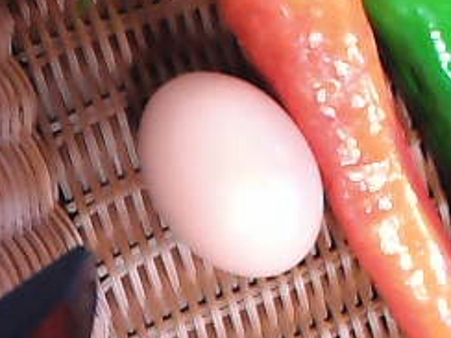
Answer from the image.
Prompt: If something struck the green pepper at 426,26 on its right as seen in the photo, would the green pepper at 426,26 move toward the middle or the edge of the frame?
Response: the middle

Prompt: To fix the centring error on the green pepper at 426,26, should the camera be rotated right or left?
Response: right

